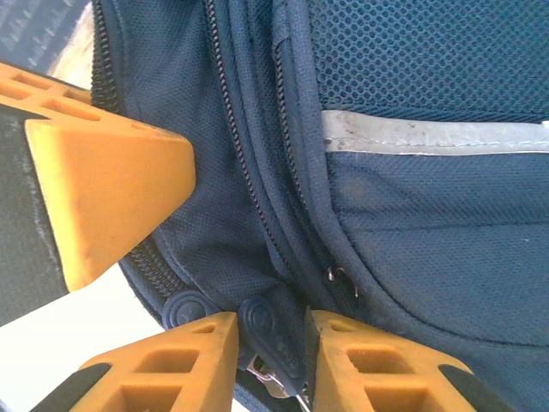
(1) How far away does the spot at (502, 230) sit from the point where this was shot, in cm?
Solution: It's roughly 7.5 cm from the lens.
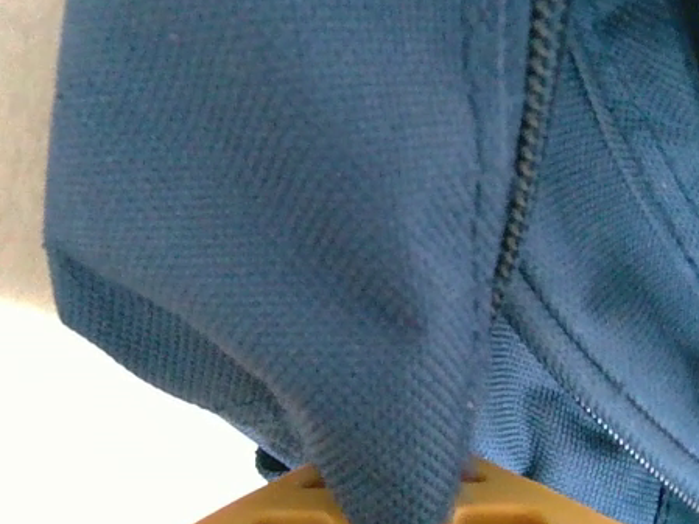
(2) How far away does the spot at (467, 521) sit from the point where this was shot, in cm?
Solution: It's roughly 7.1 cm from the lens.
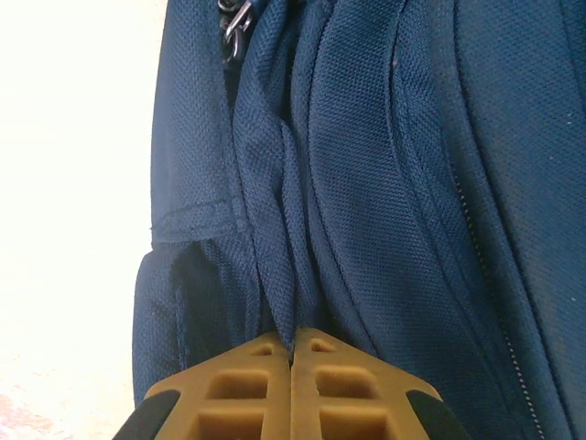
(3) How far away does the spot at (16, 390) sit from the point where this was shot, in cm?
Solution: It's roughly 14.7 cm from the lens.
